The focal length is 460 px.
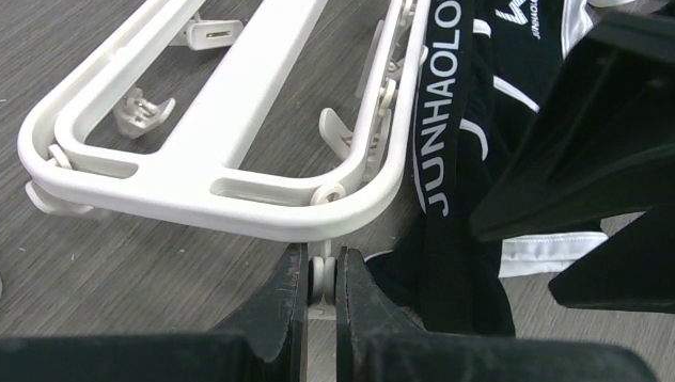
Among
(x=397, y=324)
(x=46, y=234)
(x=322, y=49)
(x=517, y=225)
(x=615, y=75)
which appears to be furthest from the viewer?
(x=322, y=49)

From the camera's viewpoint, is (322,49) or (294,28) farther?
(322,49)

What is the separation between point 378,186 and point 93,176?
0.293 feet

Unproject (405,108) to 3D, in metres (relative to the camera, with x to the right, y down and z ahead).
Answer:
(0.024, -0.030, 0.168)

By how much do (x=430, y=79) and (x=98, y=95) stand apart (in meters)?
0.17

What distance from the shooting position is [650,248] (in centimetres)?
16.7

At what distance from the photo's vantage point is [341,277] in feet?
0.37

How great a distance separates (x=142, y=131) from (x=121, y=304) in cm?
8.8

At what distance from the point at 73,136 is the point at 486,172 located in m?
0.20

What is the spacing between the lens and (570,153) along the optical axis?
0.15 metres

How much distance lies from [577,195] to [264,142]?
0.620ft

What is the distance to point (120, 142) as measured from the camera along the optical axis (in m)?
0.25

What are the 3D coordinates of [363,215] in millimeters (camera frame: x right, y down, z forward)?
(8, 7, 137)

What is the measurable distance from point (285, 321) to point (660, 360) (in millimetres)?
309

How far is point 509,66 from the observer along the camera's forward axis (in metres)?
0.32

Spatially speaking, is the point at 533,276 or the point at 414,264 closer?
the point at 414,264

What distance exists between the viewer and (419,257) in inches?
10.14

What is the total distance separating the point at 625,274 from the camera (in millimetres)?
169

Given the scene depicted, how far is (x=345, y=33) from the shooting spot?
0.33 m

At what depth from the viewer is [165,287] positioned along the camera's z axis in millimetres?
236

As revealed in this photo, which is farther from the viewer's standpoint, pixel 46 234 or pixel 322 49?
pixel 322 49

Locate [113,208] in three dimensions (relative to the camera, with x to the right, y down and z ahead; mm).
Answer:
(-71, 6, 143)

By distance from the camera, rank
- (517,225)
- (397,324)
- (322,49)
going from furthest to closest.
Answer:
(322,49) > (517,225) > (397,324)
